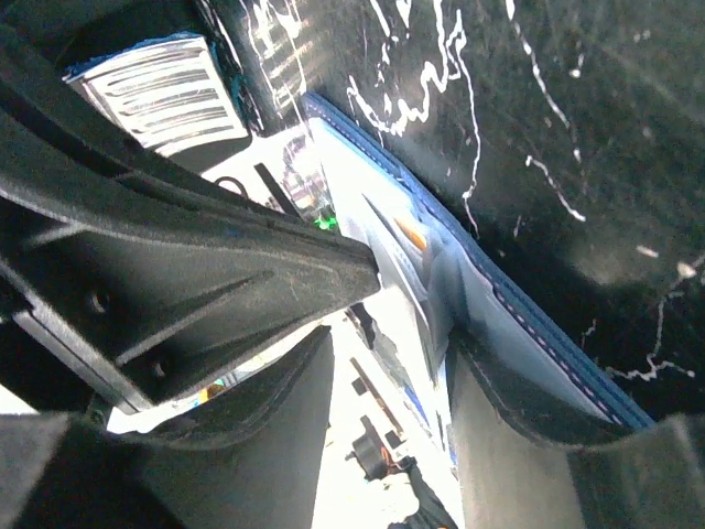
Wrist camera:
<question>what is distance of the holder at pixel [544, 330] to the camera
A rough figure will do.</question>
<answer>0.09 m</answer>
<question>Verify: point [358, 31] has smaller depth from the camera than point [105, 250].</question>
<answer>Yes</answer>
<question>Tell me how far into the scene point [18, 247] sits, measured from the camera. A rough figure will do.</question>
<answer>0.12 m</answer>
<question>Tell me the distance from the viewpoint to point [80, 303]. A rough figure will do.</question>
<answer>0.13 m</answer>
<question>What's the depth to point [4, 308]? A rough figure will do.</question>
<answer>0.11 m</answer>
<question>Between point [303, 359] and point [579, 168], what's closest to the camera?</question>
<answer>Point [579, 168]</answer>
